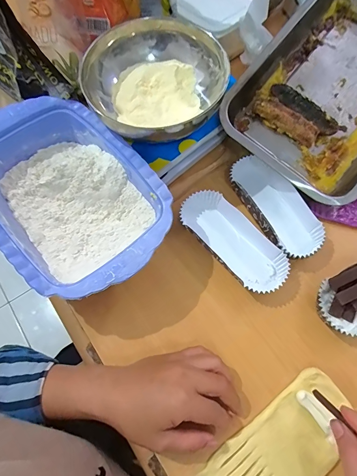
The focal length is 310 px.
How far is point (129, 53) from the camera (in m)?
0.35
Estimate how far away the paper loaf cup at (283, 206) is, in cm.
38.9
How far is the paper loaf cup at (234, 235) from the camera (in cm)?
37.5
